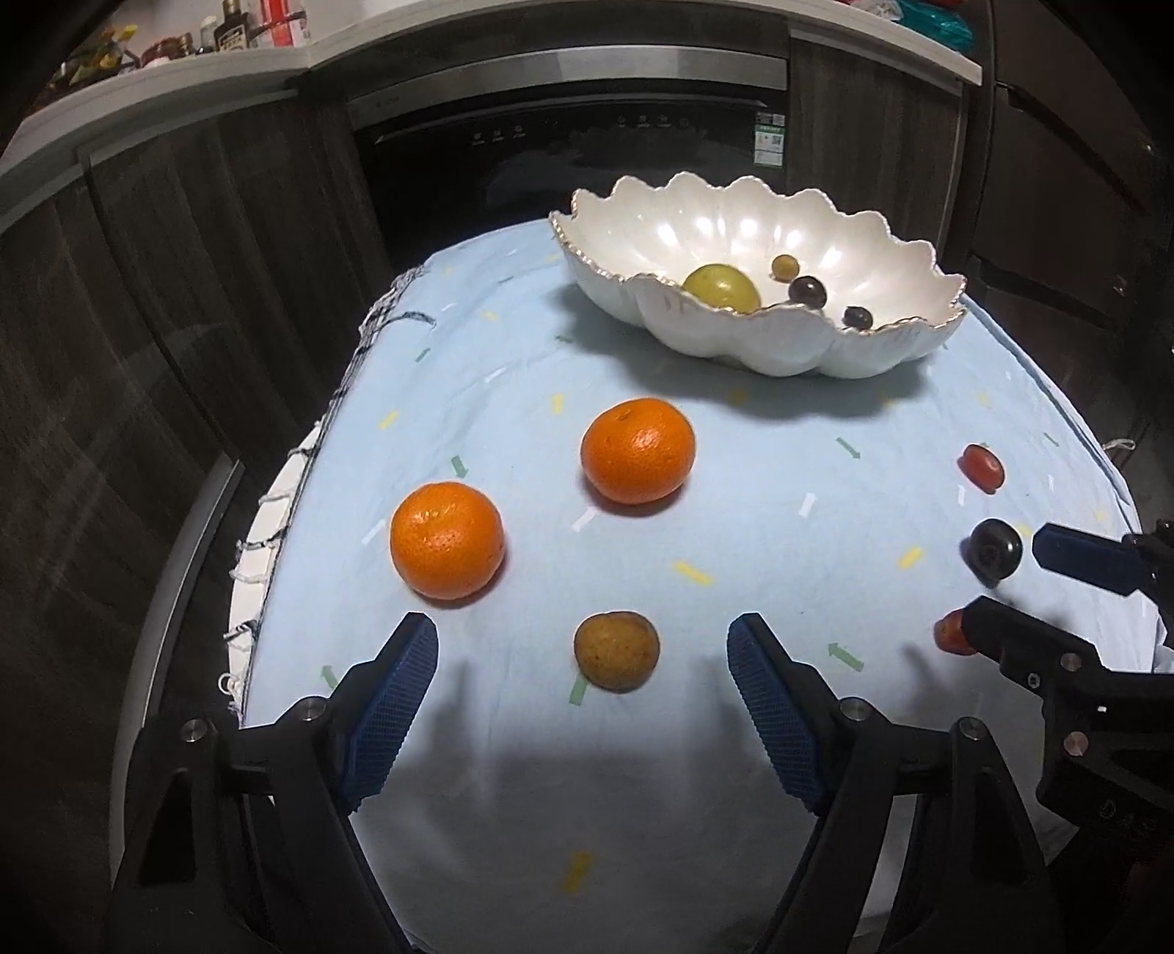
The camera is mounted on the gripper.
**Would a student be correct in claiming the camera is closer to the yellow-green fruit near [720, 287] than to the small brown fruit near [616, 649]?
(a) no
(b) yes**
a

**If y grows downward from the top of the photo, does the small brown fruit near [616, 649] have a smaller y than the yellow-green fruit near [720, 287]?
(a) no
(b) yes**
a

